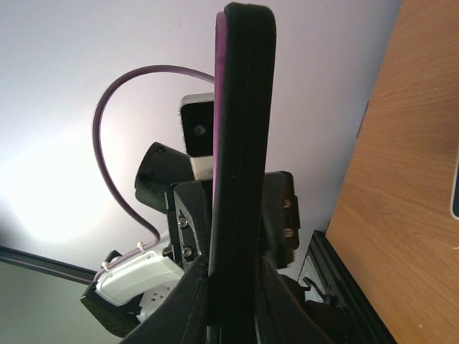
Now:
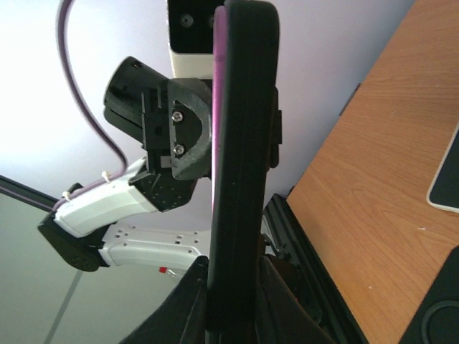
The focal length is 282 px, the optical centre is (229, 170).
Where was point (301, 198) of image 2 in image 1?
[338, 231]
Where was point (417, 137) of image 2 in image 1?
[429, 147]
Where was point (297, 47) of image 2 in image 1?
[297, 85]
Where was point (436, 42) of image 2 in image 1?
[425, 47]
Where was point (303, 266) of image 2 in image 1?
[351, 309]
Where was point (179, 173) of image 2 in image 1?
moved
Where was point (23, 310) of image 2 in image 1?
out of view
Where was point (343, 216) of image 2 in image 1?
[378, 245]
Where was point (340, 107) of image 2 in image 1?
[357, 129]
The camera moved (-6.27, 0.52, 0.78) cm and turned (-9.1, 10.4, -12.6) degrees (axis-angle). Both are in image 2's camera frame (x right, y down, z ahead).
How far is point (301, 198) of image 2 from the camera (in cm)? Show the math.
Same point in image 1: (338, 231)
Lens distortion: small
Corrected for the turn = (338, 231) rotated by (9.1, -10.4, 12.6) degrees = (271, 199)
Disparity in x = 271 − 301 = -30 px
Pixels from centre = 271 − 229 = 42 px
Depth = (focal length × move right − pixels from centre × move ahead) / disparity = (282 × (-6.27) − 42 × 0.78) / (-30) = (-1768.14 − 32.76) / (-30) = -1800.9 / (-30) = 60.0 cm
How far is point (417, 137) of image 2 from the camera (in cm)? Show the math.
Same point in image 1: (429, 147)
Lens distortion: small
Corrected for the turn = (429, 147) rotated by (9.1, -10.4, 12.6) degrees = (367, 141)
Disparity in x = 367 − 417 = -50 px
Pixels from centre = 367 − 229 = 138 px
Depth = (focal length × move right − pixels from centre × move ahead) / disparity = (282 × (-6.27) − 138 × 0.78) / (-50) = (-1768.14 − 107.64) / (-50) = -1875.78 / (-50) = 37.5 cm
